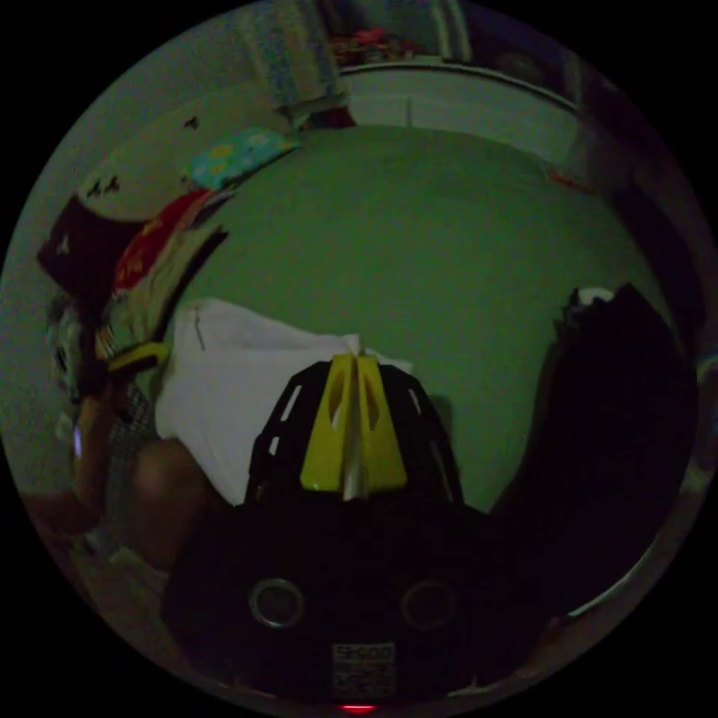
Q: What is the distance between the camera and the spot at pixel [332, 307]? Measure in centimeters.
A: Estimated at 28.1 centimeters.
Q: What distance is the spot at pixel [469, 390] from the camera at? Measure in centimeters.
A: The spot at pixel [469, 390] sits about 21.4 centimeters away.
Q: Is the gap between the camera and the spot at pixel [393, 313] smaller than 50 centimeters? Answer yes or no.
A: yes
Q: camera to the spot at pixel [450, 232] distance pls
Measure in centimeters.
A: Its depth is about 29.6 centimeters.
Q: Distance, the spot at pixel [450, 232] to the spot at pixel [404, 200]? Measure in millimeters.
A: Straight line: 140 millimeters.
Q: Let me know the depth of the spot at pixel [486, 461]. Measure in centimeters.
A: 18.7 centimeters or so.
